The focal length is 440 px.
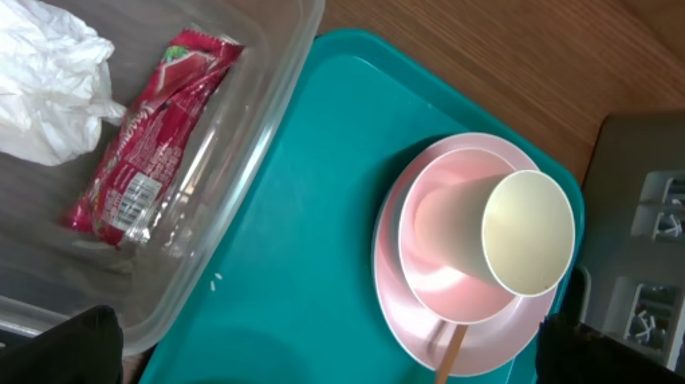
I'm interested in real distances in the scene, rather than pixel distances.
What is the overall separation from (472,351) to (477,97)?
8.22 inches

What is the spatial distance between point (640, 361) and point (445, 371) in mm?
265

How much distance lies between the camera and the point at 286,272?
29.6cm

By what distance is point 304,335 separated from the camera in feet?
0.993

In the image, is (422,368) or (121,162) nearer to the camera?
(121,162)

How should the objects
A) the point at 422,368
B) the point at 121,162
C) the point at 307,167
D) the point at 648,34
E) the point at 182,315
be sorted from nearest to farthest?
the point at 121,162 < the point at 182,315 < the point at 307,167 < the point at 422,368 < the point at 648,34

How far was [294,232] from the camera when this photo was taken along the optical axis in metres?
0.298

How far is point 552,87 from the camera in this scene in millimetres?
408

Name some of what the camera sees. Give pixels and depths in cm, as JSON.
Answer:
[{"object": "pink plate", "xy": [464, 335], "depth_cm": 32.9}, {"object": "larger bowl", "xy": [437, 285], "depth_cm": 33.6}, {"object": "white cup", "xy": [528, 232], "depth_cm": 26.5}, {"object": "red wrapper", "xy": [149, 135], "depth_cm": 23.9}]

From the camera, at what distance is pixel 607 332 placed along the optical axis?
1.175 feet

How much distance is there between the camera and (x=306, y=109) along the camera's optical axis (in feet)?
0.983

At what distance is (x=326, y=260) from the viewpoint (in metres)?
0.309

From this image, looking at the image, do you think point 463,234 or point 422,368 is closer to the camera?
point 463,234

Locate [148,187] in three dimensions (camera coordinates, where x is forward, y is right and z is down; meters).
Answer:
(0.246, -0.111, -0.002)

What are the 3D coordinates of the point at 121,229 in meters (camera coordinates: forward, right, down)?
(0.240, -0.124, 0.021)

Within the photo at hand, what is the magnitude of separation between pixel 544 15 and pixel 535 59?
0.045 m

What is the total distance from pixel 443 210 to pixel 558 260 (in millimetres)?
76

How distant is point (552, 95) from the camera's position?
1.340 ft
